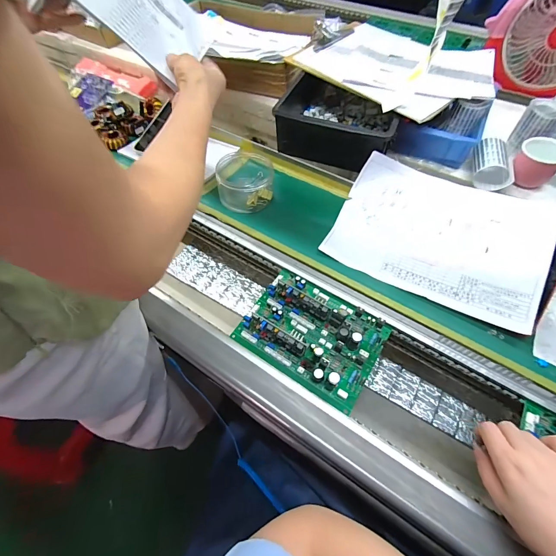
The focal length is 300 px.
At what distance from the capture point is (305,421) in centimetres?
34.5

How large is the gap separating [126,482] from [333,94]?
1.191m

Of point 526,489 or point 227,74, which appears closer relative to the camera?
point 526,489

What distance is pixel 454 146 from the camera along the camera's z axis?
0.494 metres

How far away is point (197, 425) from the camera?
0.886 meters

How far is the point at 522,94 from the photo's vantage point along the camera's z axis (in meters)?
0.623

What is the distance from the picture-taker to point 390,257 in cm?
46.3

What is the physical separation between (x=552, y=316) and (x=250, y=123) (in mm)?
675

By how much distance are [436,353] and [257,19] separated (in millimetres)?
897

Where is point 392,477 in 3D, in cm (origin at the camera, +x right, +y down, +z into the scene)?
(11.9, 20.7, 31.4)

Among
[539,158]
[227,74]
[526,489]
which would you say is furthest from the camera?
[227,74]

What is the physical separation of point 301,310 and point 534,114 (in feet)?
1.609

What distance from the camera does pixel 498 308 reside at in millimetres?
399

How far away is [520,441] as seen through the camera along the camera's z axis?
0.971 feet

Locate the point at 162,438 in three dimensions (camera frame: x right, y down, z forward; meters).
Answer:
(-0.272, 0.377, 0.710)

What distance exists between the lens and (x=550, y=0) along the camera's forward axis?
568 mm

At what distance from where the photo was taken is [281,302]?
0.429 metres

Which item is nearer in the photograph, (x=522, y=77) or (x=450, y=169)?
(x=450, y=169)

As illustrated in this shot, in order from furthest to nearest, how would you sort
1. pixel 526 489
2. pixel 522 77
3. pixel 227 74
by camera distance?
pixel 522 77 → pixel 227 74 → pixel 526 489

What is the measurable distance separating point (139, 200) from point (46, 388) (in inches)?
10.91

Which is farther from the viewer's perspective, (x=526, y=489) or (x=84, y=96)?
(x=84, y=96)

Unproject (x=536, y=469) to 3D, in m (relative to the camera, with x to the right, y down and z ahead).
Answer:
(0.230, 0.170, 0.267)

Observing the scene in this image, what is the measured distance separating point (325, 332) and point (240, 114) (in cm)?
56.3
